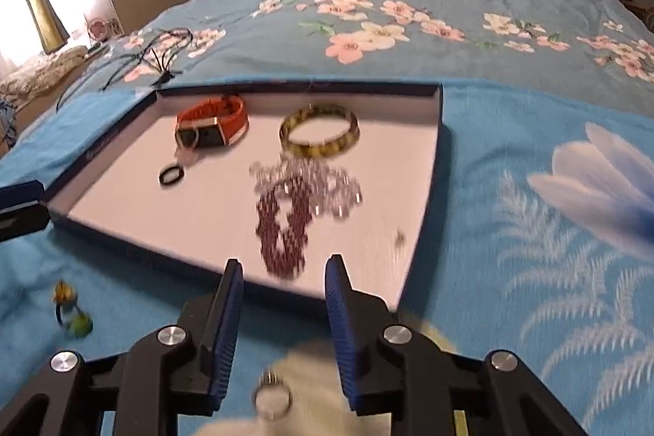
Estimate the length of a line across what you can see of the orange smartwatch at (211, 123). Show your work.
Actual size ~ 6.3 cm
Edge pixels: (175, 130), (247, 117)
Size in the image = sqrt((247 - 175)**2 + (130 - 117)**2) = 73 px
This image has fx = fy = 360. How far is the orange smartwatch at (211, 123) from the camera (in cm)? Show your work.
Distance = focal length * actual size / size in the image = 360 * 6.3 / 73 = 31.1 cm
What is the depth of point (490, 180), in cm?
20.1
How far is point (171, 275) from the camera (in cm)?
20.2
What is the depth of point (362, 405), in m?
0.064
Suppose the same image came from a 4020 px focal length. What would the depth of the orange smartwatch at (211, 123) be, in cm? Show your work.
Distance = focal length * actual size / size in the image = 4020 * 6.3 / 73 = 346.9 cm
